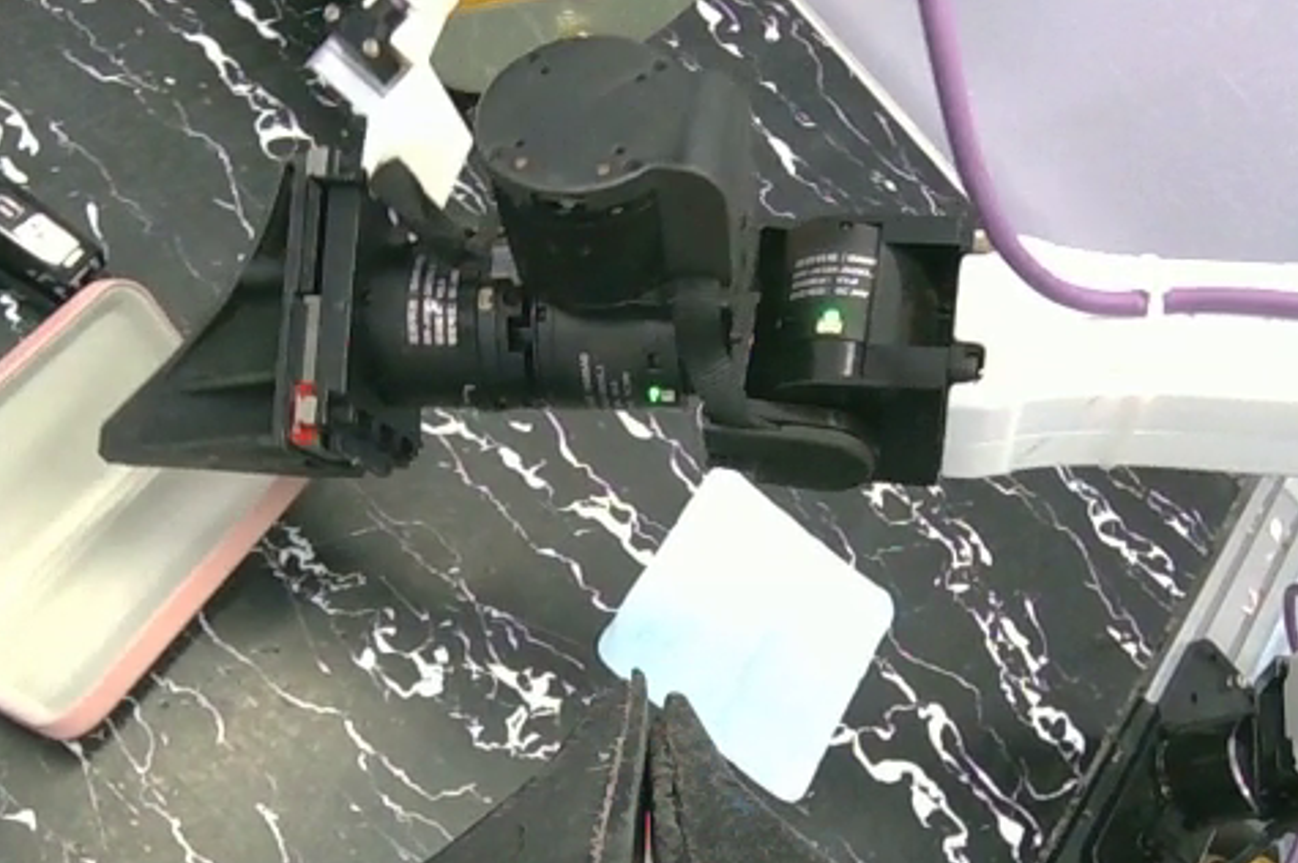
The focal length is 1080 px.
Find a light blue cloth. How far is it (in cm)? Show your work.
Pixel: (747, 618)
Edges: (657, 557), (846, 706)
Apparent size = sqrt((846 - 657)^2 + (706 - 557)^2) = 241 px
Actual size: about 13.2 cm
Depth = focal length * actual size / apparent size = 1080 * 13.2 / 241 = 59.2 cm
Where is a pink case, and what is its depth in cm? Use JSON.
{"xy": [6, 553], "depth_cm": 42.9}
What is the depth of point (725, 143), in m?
0.279
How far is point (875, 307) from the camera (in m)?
0.314
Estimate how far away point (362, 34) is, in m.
0.355
